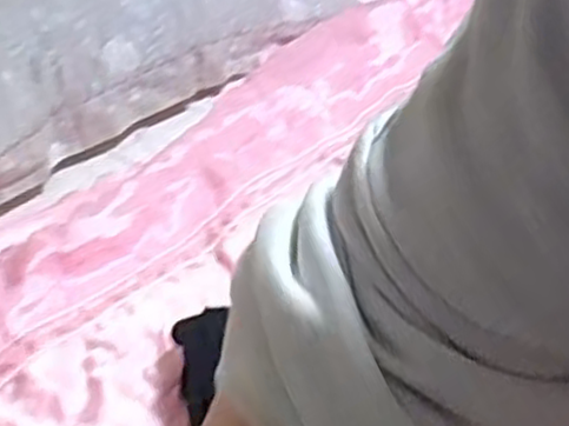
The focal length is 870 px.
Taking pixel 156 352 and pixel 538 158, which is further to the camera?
pixel 156 352

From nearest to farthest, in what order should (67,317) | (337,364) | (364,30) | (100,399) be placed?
1. (337,364)
2. (100,399)
3. (67,317)
4. (364,30)

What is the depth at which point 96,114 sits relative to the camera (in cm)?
96.0

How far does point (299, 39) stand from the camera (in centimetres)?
116.5

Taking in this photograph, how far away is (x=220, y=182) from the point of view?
867 millimetres

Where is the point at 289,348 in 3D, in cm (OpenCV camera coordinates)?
(0.1, 4.2, 27.1)

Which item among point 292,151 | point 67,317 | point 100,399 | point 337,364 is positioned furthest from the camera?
point 292,151

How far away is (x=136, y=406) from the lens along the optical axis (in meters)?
0.62

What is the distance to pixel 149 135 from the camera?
102.3 cm

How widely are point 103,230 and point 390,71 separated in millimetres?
464

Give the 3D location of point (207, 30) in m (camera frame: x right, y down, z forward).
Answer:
(-0.095, -0.227, 1.075)

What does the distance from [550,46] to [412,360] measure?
100 millimetres

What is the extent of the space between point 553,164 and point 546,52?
0.101ft

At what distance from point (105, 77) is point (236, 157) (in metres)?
0.20

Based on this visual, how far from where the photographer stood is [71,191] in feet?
2.99

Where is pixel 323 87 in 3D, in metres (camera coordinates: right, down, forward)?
(0.046, -0.149, 1.032)

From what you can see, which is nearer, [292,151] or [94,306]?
[94,306]

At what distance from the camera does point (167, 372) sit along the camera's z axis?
646 mm

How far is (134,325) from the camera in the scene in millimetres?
694

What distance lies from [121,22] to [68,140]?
17.7cm

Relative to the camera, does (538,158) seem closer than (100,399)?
Yes

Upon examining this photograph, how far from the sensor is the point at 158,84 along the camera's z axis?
1.02 meters

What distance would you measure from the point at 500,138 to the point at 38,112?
0.73 metres
